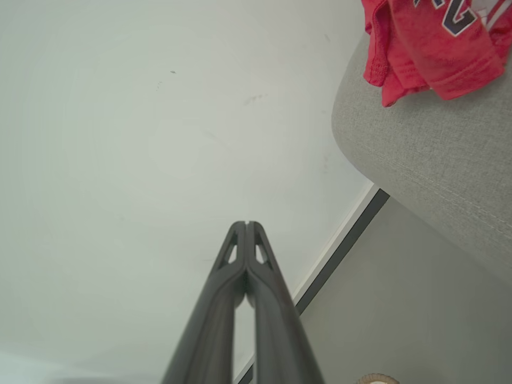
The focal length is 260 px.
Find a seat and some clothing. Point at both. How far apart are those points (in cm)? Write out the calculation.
Seat: pixel (485, 159), depth ~ 17.1 cm
Clothing: pixel (435, 45), depth ~ 16.4 cm
Offset in the image plane ~ 8.4 cm
Depth offset = 17.1 - 16.4 = 0.7 cm
Total distance = sqrt(offset in the image plane**2 + depth offset**2) = sqrt(8.4**2 + 0.7**2) = 8.4 cm
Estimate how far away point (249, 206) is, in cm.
65.3
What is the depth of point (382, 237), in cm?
66.5
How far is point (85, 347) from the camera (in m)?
0.846
